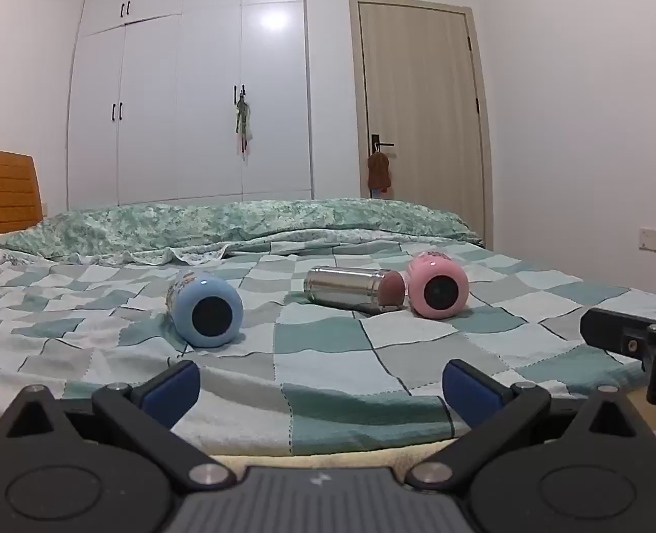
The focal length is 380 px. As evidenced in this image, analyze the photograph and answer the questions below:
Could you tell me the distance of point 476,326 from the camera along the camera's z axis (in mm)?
415

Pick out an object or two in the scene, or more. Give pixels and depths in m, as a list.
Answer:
- green quilt (248, 227): 1.156 m
- blue cup (205, 309): 0.391 m
- steel cup (350, 288): 0.520 m
- checkered bed cover (324, 337): 0.415 m
- pink cup (438, 287): 0.465 m

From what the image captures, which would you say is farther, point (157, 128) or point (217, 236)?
point (157, 128)

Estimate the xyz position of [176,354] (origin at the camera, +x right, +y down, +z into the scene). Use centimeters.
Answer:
(-14.4, 8.3, 33.7)

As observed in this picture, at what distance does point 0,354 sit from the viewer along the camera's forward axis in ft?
1.032

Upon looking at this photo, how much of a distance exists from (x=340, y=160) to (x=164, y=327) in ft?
6.696

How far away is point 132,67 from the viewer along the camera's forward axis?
208.7cm

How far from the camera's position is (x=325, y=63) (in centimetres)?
221.0

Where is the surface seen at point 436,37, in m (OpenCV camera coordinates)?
(0.758, -1.594, 2.236)

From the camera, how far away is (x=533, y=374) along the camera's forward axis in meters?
0.276

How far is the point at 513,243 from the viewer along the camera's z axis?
2250 mm

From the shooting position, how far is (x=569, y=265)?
171.4 centimetres

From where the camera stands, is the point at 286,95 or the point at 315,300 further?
the point at 286,95

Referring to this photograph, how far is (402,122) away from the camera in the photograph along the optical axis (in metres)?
2.312

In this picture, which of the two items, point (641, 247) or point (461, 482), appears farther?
point (641, 247)

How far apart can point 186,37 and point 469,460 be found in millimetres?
2739

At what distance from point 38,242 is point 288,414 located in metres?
1.352

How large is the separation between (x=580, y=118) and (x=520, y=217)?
31.41 inches
